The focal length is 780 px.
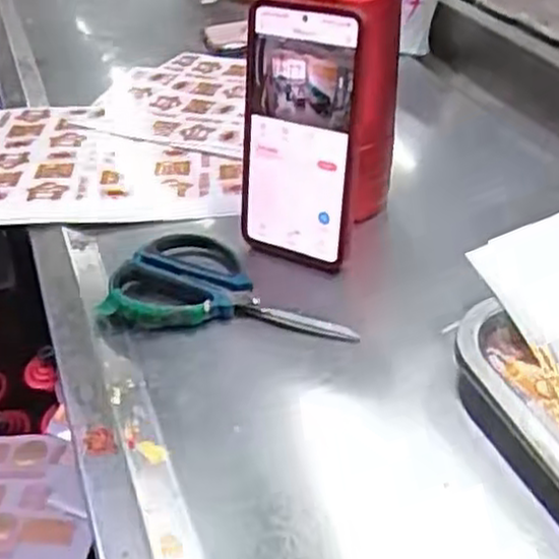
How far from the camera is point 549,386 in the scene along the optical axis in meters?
0.424

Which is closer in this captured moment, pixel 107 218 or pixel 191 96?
pixel 107 218

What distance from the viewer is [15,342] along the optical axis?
4.119 feet

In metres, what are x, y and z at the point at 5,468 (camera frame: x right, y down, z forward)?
(-0.322, 0.221, 0.931)

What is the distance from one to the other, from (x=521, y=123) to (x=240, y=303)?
0.351 meters

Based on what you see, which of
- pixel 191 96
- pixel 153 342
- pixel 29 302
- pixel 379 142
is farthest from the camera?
pixel 29 302

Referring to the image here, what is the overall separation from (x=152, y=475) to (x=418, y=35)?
64.9cm

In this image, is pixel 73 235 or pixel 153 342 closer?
pixel 153 342

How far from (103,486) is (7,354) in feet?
3.049

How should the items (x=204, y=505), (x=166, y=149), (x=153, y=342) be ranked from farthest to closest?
(x=166, y=149) > (x=153, y=342) > (x=204, y=505)

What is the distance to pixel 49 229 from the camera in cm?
58.6

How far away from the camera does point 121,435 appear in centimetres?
41.8

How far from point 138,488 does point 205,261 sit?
180mm

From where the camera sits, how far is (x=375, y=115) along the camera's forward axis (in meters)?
0.521

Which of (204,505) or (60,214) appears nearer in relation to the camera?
(204,505)

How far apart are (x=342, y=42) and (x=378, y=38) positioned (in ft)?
0.116

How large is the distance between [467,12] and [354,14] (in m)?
0.451

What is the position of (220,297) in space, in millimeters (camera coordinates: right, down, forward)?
(-37, 11, 493)

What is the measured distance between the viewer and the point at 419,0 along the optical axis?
845 millimetres

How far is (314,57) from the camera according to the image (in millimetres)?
481

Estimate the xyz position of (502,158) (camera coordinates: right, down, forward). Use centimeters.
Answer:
(19.3, -10.5, 67.6)

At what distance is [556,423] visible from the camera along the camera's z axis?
405mm

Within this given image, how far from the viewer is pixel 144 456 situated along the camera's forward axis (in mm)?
412
